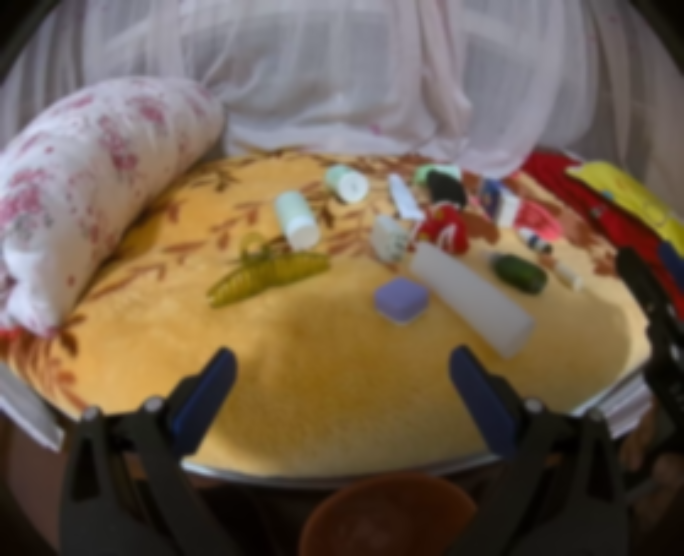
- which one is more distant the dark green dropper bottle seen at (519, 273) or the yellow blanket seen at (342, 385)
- The dark green dropper bottle, I'd say.
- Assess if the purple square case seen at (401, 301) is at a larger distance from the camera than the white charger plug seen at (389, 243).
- no
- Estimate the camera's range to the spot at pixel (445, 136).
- I'd say 556 mm.
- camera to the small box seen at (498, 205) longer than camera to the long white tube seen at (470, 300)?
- yes
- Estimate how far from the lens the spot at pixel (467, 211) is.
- Roughly 388 mm.
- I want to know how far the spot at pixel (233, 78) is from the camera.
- Roughly 486 mm.
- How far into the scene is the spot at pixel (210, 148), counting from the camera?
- I'd estimate 583 mm.
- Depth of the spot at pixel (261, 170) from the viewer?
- It's about 502 mm away.
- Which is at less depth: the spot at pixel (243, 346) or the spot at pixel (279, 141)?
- The spot at pixel (243, 346) is nearer the lens.
